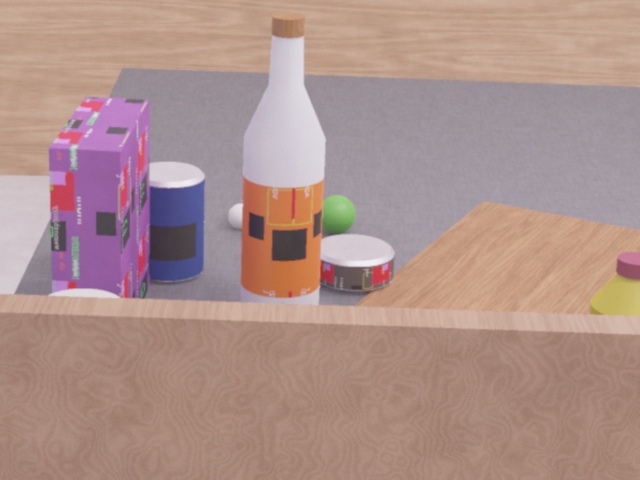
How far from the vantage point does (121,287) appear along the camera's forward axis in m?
1.39

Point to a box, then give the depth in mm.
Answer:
(101, 199), 1357 mm

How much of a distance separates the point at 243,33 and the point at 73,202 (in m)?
3.05

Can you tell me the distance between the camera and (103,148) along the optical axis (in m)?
1.34

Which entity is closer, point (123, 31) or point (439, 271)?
point (439, 271)

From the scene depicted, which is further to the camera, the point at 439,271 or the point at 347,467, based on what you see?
the point at 439,271

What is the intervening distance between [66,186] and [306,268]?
9.52 inches

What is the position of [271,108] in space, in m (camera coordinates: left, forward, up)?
(0.044, 1.400, 0.120)

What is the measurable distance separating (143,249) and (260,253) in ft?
0.46

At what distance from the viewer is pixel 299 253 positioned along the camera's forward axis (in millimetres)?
1436

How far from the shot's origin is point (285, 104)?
139.7 centimetres

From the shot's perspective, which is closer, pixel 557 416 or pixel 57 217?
pixel 557 416

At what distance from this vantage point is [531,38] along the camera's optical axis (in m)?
4.42

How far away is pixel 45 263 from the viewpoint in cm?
161.3

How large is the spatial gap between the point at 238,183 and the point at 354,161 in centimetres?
17.9

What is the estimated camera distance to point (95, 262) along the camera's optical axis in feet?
4.52

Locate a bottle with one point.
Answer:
(283, 181)

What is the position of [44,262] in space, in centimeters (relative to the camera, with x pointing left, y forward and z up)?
(29.0, 161.5, -2.4)

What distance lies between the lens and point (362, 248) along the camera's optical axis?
1586 mm
